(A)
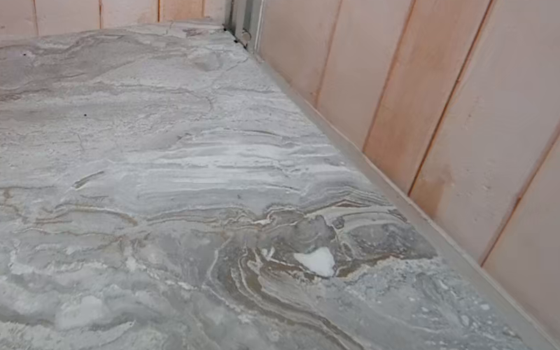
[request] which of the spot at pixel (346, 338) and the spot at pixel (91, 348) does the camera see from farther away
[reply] spot at pixel (346, 338)
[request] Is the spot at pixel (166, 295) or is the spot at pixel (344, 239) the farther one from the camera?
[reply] spot at pixel (344, 239)
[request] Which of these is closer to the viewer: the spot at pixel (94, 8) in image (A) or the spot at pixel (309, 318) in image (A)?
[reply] spot at pixel (309, 318) in image (A)
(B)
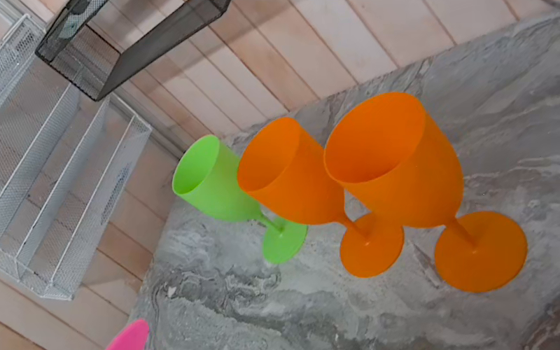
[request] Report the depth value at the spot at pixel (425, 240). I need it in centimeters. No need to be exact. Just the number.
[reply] 54
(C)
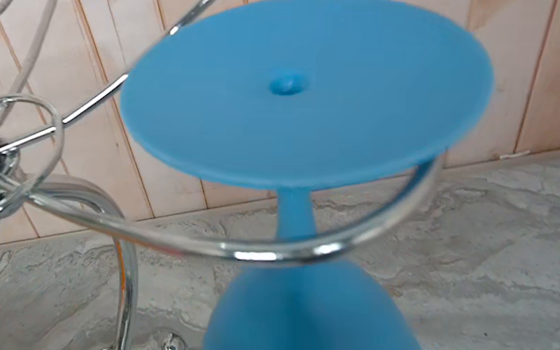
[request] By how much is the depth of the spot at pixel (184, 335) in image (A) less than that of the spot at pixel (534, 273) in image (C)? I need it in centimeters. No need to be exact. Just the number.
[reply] 24
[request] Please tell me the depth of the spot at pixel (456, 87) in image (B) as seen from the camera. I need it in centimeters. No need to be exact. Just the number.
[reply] 62
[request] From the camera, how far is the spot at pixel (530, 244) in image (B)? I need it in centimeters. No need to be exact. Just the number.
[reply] 47
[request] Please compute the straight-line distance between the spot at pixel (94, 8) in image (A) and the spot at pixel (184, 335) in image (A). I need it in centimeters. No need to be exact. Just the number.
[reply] 37
